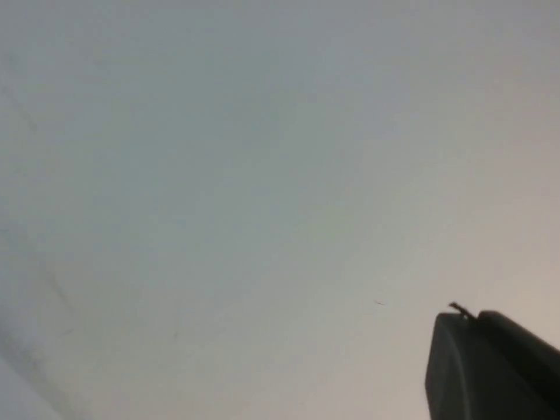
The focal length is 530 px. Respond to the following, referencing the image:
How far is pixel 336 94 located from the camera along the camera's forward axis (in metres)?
0.463

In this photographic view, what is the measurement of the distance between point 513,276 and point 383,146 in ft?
0.611

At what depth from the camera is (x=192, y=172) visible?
1.587 feet

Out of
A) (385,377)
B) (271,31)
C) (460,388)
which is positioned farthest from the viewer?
(385,377)

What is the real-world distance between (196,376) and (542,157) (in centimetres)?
39.8

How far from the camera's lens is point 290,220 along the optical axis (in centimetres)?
49.9

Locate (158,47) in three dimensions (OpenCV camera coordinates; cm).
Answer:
(-10.4, -13.9, 45.0)

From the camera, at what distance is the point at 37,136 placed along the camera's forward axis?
1.554 ft

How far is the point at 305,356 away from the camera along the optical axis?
0.545 metres

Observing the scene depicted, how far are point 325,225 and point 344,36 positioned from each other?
16.9cm

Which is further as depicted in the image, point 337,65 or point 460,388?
point 337,65

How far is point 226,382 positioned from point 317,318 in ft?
0.399

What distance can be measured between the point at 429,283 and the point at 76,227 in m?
0.347

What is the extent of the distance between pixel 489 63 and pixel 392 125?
0.094m

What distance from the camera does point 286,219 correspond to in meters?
0.498

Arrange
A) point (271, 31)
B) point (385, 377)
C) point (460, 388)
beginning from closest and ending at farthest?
point (460, 388) < point (271, 31) < point (385, 377)

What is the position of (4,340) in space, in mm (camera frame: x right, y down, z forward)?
(-282, 135, 534)

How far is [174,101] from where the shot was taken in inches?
18.26

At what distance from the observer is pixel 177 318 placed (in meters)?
0.529

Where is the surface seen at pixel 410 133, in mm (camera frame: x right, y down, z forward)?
(116, -68, 475)

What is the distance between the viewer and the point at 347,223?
1.641 ft
